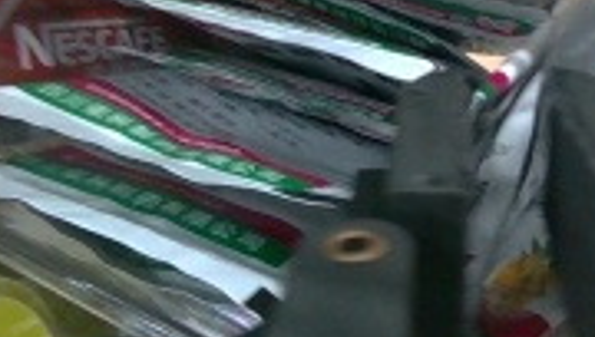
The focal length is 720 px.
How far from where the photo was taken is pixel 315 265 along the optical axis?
0.067 meters

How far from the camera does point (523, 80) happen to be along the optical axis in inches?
4.09

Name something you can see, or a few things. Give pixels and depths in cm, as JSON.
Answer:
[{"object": "white-and-green sachet", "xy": [507, 189], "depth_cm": 9.2}]

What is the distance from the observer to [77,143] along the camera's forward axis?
13.0cm

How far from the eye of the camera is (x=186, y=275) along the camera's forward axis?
0.093 meters

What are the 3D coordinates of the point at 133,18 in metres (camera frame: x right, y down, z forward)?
(-0.031, -0.030, 0.146)

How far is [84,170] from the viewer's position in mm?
130

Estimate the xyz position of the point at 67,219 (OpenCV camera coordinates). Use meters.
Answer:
(-0.034, 0.007, 0.120)

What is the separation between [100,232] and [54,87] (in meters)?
0.033

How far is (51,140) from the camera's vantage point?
5.20 inches

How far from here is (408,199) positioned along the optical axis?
0.240 ft

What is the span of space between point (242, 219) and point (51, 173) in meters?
0.037

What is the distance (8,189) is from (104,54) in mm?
32

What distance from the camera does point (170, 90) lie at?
0.444 ft
